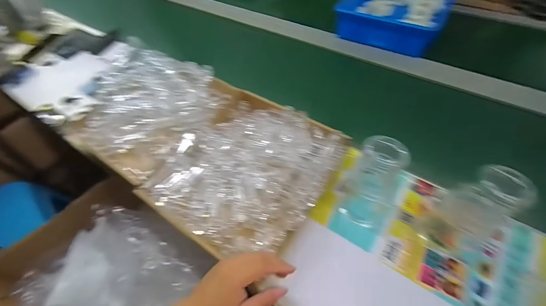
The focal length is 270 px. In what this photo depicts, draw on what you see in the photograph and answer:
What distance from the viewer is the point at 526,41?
1.002 meters

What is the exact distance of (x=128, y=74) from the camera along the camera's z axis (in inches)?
25.91

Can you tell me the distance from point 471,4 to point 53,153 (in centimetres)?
165.1

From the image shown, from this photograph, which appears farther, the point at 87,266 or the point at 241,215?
the point at 87,266

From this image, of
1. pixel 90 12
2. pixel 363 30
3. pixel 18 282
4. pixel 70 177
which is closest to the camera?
pixel 18 282

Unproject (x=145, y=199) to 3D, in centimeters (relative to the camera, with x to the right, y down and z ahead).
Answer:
(-22.3, 8.2, 46.9)

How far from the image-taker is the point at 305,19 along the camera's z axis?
1443 millimetres

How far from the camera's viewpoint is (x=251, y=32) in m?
0.948

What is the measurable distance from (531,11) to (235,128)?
1.031 metres

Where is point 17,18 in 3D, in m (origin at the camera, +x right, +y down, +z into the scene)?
(-0.845, -0.445, 0.875)

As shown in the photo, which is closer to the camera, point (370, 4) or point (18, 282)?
point (18, 282)

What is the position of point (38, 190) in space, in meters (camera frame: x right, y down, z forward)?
(-0.817, 0.132, 0.927)

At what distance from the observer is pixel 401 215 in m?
0.482

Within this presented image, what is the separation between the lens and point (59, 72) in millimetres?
856

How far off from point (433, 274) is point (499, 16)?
100.7cm

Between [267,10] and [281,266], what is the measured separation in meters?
1.475

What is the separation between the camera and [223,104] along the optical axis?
2.003 feet

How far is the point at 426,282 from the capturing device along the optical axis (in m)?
0.424

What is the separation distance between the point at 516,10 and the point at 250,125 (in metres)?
1.005

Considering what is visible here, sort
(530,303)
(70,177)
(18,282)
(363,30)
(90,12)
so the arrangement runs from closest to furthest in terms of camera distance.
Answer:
(530,303)
(18,282)
(363,30)
(70,177)
(90,12)

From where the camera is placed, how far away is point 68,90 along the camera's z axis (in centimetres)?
86.9

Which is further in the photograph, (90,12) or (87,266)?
(90,12)

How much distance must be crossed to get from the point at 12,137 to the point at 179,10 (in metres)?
0.786
